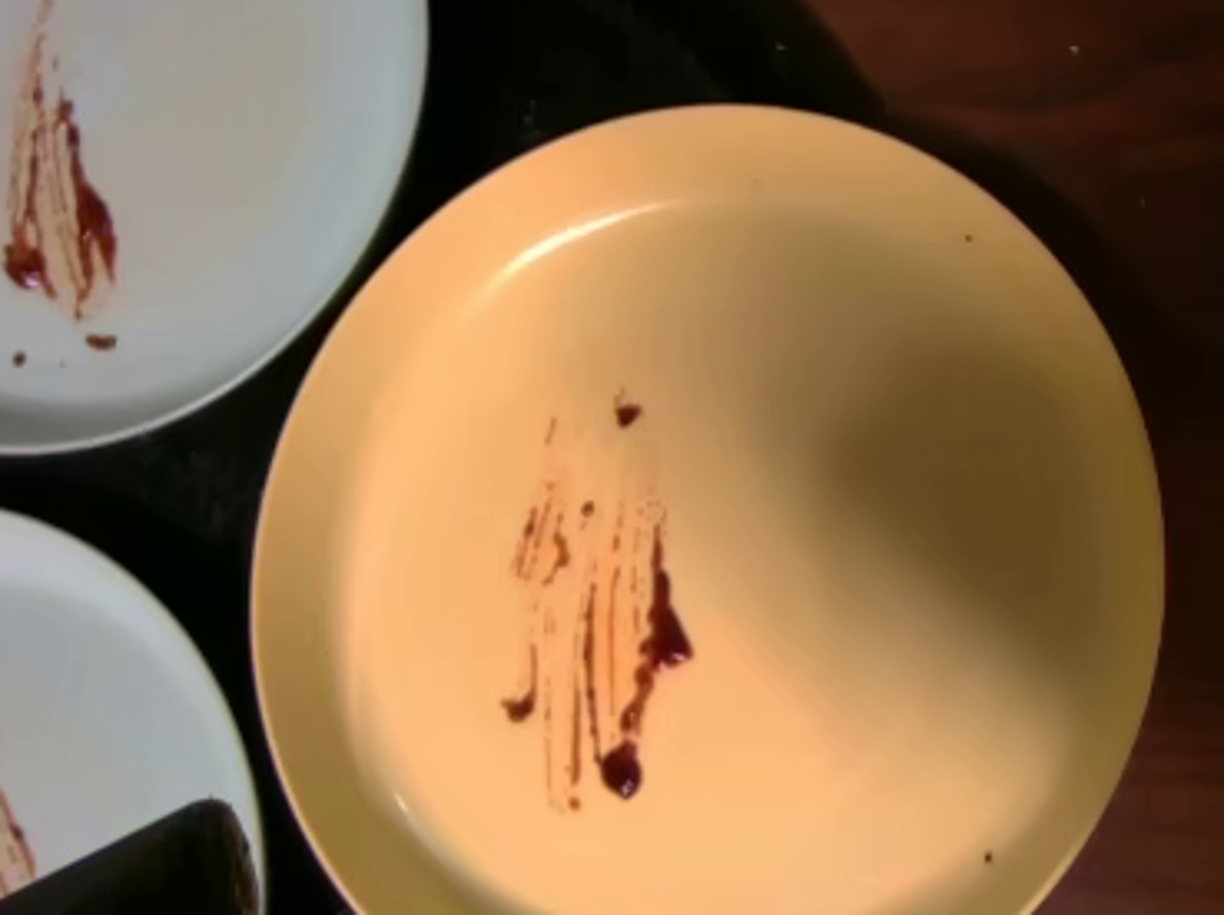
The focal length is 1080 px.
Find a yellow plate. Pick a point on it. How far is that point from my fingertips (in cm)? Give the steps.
Where the fingertips would meet: at (767, 904), depth: about 9.5 cm
Yellow plate: at (718, 379), depth: about 21.8 cm
Ahead = object depth - fingertip depth = 21.8 - 9.5 = 12.3 cm
Right of the fingertips: about -1.0 cm
Down from the fingertips: about -6.1 cm
Distance = sqrt(ahead^2 + right^2 + down^2) = sqrt(12.3^2 + (-1.0)^2 + (-6.1)^2) = 13.8 cm
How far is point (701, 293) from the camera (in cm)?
22.0
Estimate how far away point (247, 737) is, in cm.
23.2
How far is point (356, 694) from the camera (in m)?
0.217
